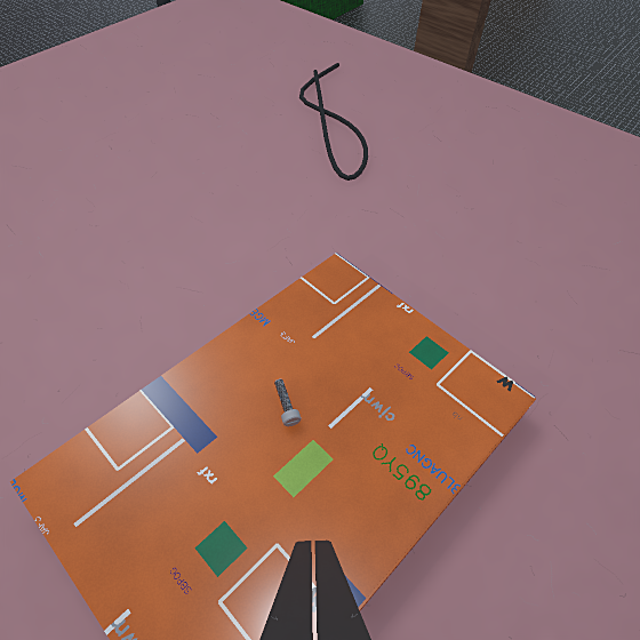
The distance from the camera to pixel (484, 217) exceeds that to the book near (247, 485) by 15cm.
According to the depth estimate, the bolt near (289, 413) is 25cm from the camera.
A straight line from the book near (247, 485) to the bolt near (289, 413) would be 4cm long.
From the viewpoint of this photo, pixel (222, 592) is 21cm away.
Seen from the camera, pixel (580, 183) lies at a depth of 42cm.
